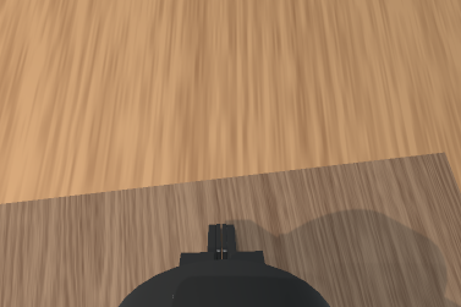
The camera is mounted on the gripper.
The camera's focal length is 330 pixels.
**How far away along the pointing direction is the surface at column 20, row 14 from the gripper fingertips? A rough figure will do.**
approximately 10 cm

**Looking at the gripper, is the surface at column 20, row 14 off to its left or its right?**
left

